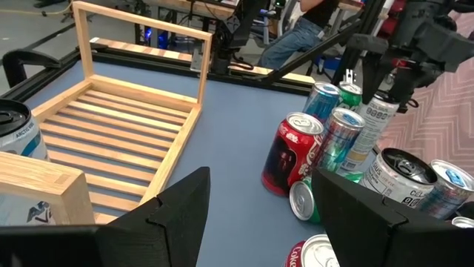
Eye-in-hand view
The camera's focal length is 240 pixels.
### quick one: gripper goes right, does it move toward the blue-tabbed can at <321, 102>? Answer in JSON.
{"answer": true}

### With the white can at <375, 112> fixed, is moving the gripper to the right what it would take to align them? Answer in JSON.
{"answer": true}

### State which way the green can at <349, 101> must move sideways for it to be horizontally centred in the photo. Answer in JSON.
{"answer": "left"}

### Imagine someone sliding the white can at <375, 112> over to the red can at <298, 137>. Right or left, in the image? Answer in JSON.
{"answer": "left"}

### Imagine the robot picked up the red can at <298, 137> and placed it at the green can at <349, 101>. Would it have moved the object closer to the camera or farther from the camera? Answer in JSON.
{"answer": "farther"}

